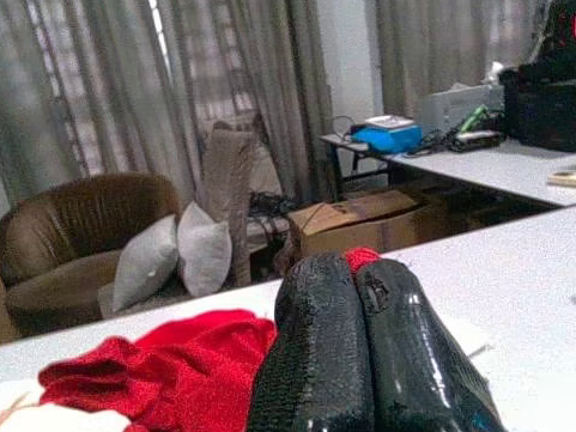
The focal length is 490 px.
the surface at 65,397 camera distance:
36.3 centimetres.
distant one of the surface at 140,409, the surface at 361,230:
The surface at 361,230.
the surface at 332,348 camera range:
6.4 centimetres.
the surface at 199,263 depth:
137.0 centimetres.
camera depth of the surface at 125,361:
40.7 centimetres.
